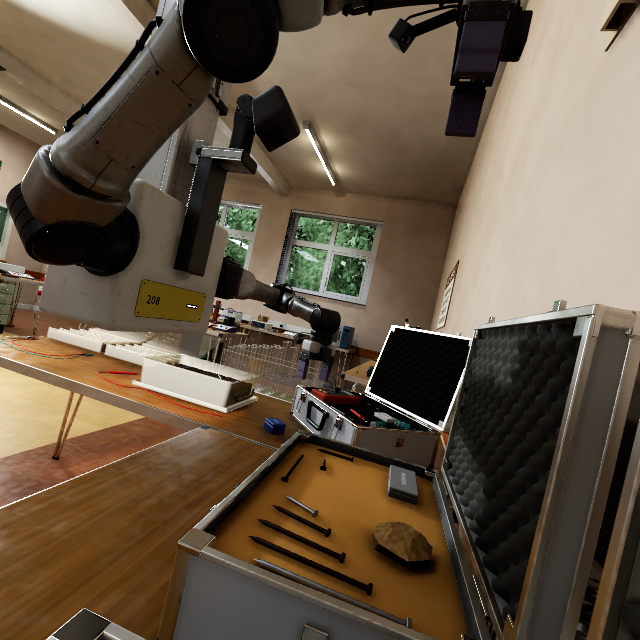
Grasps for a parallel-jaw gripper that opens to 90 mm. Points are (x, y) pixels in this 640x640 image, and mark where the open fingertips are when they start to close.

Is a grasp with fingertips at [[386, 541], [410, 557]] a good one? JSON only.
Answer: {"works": false, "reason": "too_narrow"}

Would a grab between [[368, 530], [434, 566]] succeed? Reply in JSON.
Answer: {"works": true}

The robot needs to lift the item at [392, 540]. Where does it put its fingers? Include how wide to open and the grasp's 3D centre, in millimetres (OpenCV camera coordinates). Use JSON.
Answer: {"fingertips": [[368, 530], [432, 570]], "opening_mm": 90, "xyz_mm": [100, 293, 444]}

